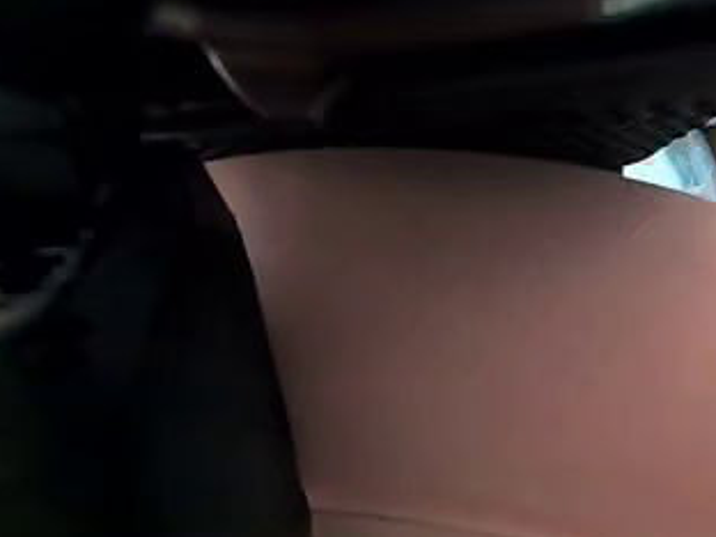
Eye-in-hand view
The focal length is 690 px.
Let me check the distance from pixel <675, 349> to pixel <276, 141>. Measure in m. Answer: 0.047 m
Depth reading at pixel <317, 322>, in m? Answer: 0.072 m
Range to pixel <710, 517>, in m? Answer: 0.072 m
Give me the depth of pixel <152, 485>. Measure in m. Answer: 0.054 m
Tell me the distance from the viewpoint to pixel <675, 349>. Measure in m. Answer: 0.072 m
Let me know the depth of pixel <703, 391>. Measure in m. Answer: 0.072 m
I'd like to know the distance between pixel <609, 324> and pixel <152, 485>. Measure in m. Answer: 0.048 m
